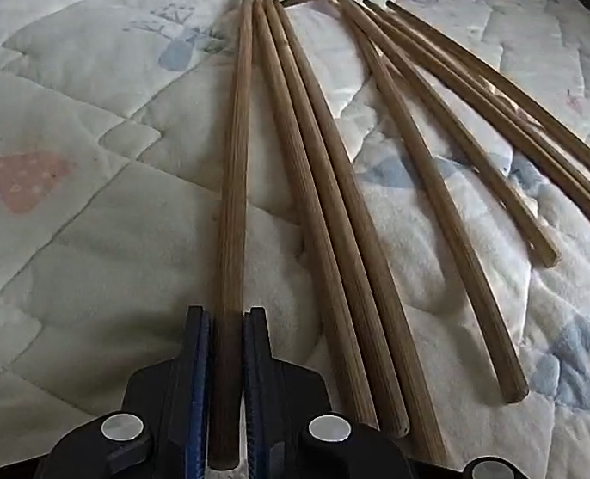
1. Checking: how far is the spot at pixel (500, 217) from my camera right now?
From where the picture was taken, the spot at pixel (500, 217) is about 18.8 centimetres away.
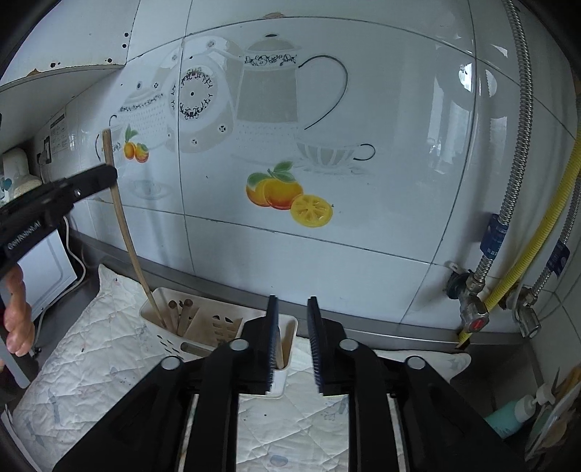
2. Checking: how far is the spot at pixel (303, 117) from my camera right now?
From where the picture was taken, the spot at pixel (303, 117) is about 19.2 centimetres away.
